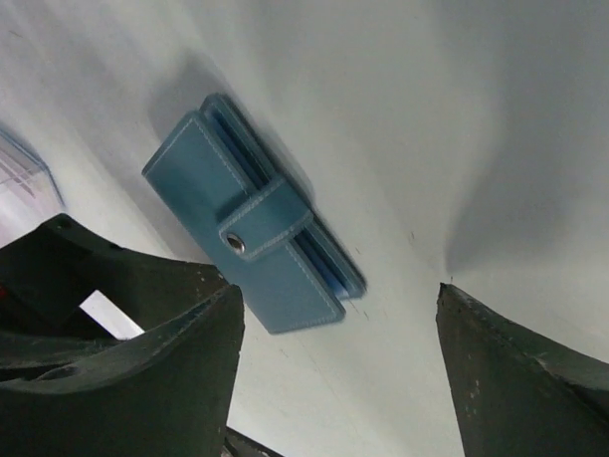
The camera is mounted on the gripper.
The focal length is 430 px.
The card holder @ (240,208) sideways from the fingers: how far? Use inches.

1.6 inches left.

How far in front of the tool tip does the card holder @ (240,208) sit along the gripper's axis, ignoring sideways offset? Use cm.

3.6 centimetres.

